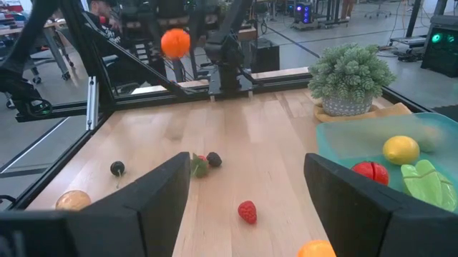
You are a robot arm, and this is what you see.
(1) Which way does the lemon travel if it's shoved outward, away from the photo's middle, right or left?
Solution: right
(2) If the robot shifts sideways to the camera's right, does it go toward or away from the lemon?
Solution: toward
